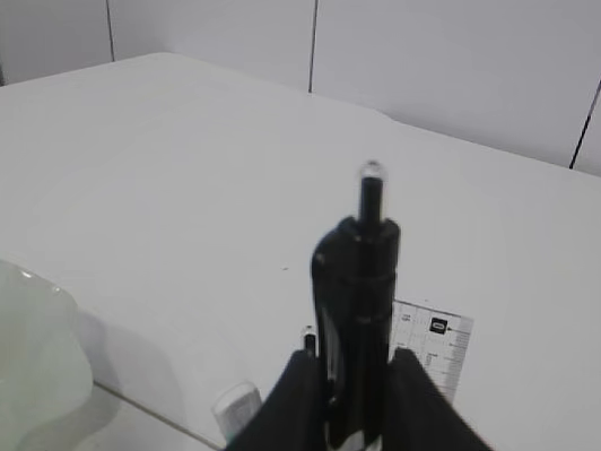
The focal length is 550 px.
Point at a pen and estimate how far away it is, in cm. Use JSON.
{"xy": [356, 257], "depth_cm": 9.7}
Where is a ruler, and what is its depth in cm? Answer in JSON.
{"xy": [436, 334], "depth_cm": 17.8}
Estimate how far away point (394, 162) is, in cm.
66.6
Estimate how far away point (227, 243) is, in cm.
47.9
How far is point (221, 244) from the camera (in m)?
0.476
